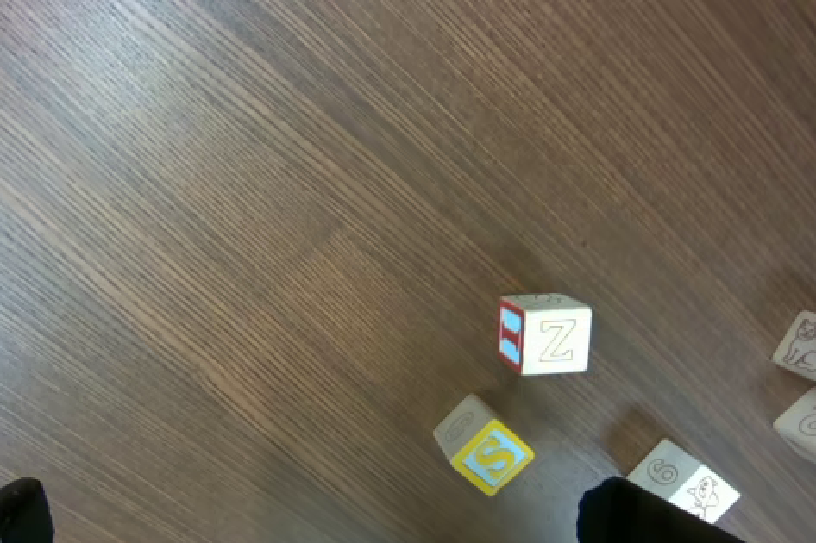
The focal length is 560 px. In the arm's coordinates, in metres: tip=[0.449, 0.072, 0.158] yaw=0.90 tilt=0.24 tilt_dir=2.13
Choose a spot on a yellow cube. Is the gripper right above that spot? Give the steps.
Yellow cube: pixel (487, 454)
Spot straight below the gripper: (295, 302)
Offset right in the picture: about 0.086 m
Offset up in the picture: about -0.065 m
Picture right, in the arm's axes = (cos(yaw), sin(yaw)) = (cos(0.90), sin(0.90)) = (0.622, 0.783)
Picture up, in the arm's axes = (-sin(yaw), cos(yaw)) = (-0.783, 0.622)
Move = offset right * picture right + offset up * picture up = 0.086 * (0.622, 0.783) + (-0.065) * (-0.783, 0.622) = (0.104, 0.027) m
Goal = tip + move = (0.449, 0.072) + (0.104, 0.027) = (0.553, 0.099) m
Length of the move = sqrt(0.104^2 + 0.027^2) = 0.107 m
Lined up (within 0.02 m)? 0.107 >= 0.02, so no
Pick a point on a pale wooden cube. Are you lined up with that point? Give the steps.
Pale wooden cube: pixel (544, 333)
Spot straight below the gripper: (295, 302)
Offset right in the picture: about 0.107 m
Offset up in the picture: about -0.008 m
Picture right, in the arm's axes = (cos(yaw), sin(yaw)) = (cos(0.90), sin(0.90)) = (0.622, 0.783)
Picture up, in the arm's axes = (-sin(yaw), cos(yaw)) = (-0.783, 0.622)
Move = offset right * picture right + offset up * picture up = 0.107 * (0.622, 0.783) + (-0.008) * (-0.783, 0.622) = (0.073, 0.079) m
Goal = tip + move = (0.449, 0.072) + (0.073, 0.079) = (0.522, 0.151) m
Length of the move = sqrt(0.073^2 + 0.079^2) = 0.108 m
Lined up (within 0.02 m)? 0.108 >= 0.02, so no
